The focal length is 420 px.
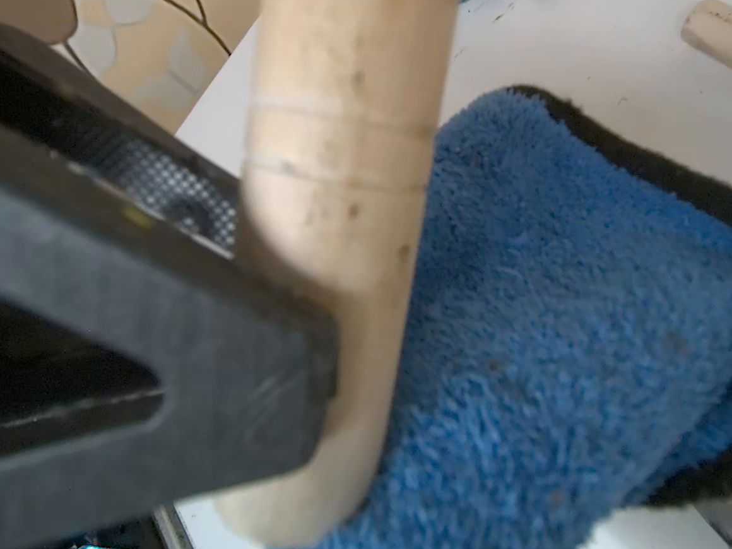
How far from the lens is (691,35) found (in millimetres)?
221

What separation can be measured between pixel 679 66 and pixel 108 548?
48.6 centimetres

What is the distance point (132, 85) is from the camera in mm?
532

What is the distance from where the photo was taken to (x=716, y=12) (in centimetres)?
21.0

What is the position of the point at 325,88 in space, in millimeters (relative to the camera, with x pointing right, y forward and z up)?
(-4, 44, 18)

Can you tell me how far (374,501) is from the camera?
6.5cm

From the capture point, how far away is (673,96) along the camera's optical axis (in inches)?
9.08

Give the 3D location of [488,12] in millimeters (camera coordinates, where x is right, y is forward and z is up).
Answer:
(101, 322, 199)

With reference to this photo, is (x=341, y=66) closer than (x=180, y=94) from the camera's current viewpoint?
Yes

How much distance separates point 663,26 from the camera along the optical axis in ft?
0.805

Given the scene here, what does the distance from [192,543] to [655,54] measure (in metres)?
0.435

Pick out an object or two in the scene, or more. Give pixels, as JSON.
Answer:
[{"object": "rag", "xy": [574, 324]}]

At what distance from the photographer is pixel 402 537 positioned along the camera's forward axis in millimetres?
65

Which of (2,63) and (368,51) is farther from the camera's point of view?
(2,63)

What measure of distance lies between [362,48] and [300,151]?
0.039 feet

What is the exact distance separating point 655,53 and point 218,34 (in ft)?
1.702

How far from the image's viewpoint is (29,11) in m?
0.446
